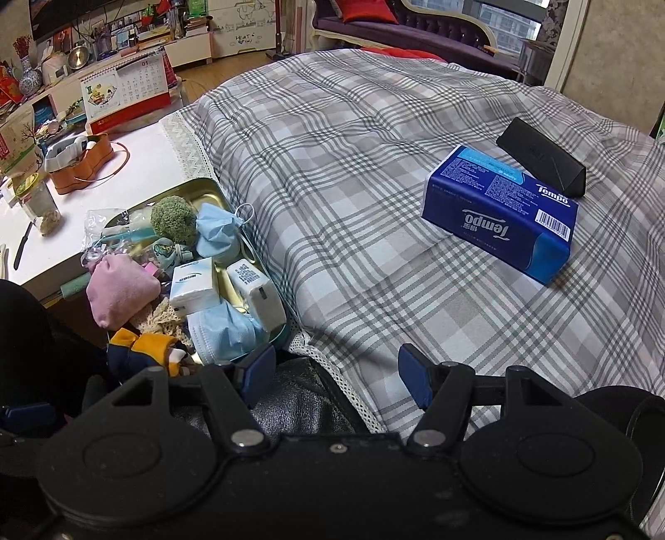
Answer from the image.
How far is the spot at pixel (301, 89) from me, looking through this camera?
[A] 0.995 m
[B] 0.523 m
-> [B] 0.523 m
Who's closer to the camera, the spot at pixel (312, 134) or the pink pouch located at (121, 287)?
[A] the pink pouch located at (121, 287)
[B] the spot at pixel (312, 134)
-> [A] the pink pouch located at (121, 287)
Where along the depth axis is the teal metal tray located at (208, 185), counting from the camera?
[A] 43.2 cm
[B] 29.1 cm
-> [A] 43.2 cm
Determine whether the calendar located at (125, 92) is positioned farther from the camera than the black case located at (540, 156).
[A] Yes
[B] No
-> [A] Yes
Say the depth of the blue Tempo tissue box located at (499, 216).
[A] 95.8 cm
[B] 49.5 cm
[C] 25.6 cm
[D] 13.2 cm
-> [C] 25.6 cm
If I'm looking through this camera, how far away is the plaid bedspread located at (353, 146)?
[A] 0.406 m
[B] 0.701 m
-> [A] 0.406 m
